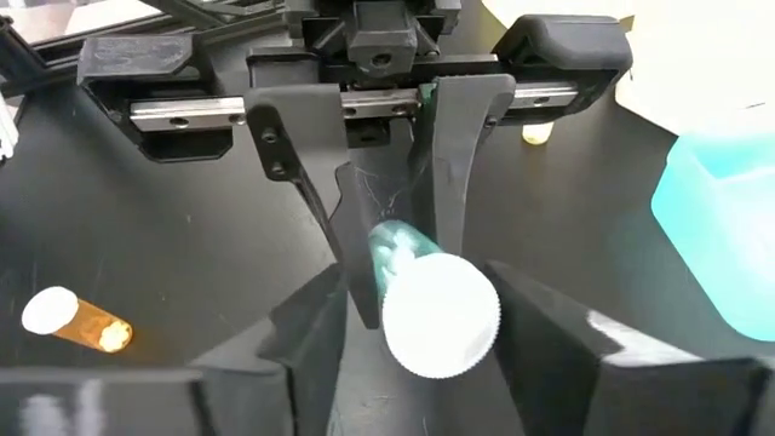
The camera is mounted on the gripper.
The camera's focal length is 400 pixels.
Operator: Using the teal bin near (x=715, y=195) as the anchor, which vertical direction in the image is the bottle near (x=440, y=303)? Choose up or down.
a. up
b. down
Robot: b.
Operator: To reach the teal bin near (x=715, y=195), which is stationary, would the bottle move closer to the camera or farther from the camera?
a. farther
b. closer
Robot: a.
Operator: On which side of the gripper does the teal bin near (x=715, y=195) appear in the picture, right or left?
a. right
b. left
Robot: a.
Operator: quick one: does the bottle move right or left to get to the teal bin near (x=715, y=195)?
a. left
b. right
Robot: b.
